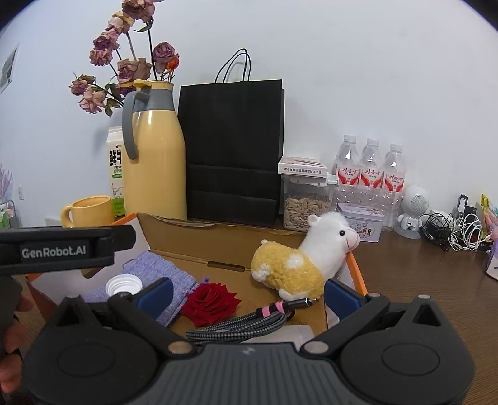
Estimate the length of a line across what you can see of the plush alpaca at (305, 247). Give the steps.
Physical size ≈ 11.2 cm
Opposite edges: (276, 289), (331, 212)
Size in pixels = √((331 - 276)² + (289 - 212)²) = 95 px
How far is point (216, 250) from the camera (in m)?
0.348
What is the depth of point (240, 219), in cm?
53.5
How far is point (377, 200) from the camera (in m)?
0.507
